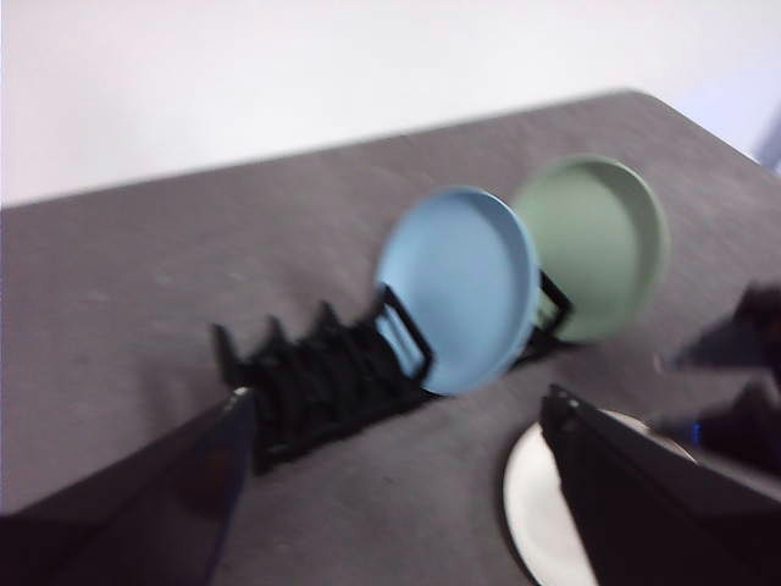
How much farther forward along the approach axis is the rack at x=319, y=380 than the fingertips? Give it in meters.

0.369 m

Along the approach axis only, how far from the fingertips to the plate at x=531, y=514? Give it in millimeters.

274 mm

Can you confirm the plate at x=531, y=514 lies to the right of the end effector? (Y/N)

Y

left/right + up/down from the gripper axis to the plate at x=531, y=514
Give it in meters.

0.115 m to the right, then 0.280 m down

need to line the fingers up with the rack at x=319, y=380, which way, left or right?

Left

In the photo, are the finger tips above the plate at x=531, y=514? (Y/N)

Y

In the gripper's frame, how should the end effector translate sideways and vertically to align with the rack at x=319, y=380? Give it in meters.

0.080 m to the left, then 0.201 m down

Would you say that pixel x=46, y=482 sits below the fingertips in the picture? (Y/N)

Y

